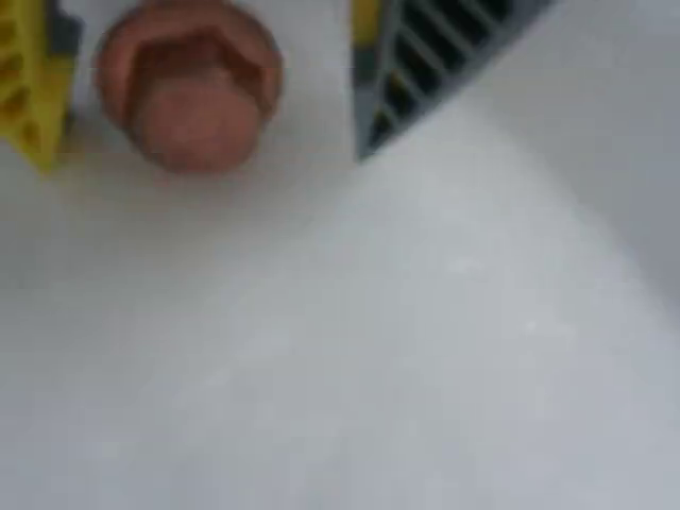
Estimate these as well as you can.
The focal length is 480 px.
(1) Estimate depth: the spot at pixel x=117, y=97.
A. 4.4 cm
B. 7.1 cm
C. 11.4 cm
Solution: C
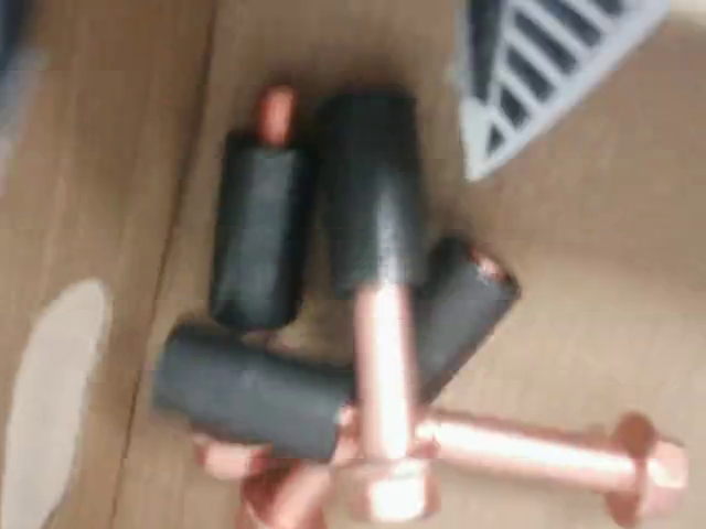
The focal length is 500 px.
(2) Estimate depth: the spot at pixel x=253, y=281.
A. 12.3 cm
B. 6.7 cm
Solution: A
